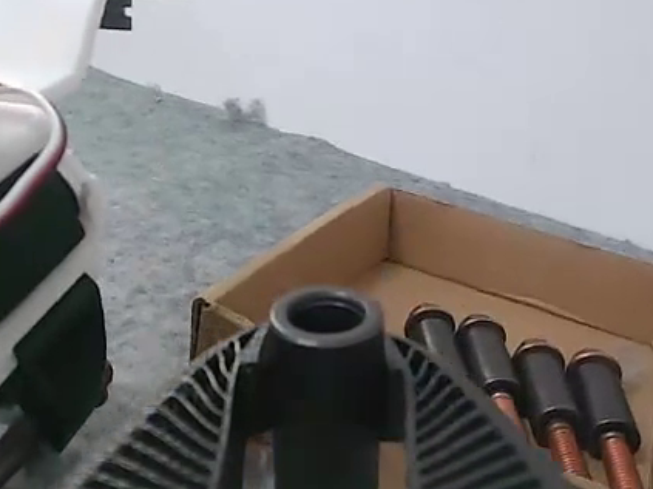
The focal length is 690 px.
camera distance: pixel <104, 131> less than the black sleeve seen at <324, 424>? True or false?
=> False.
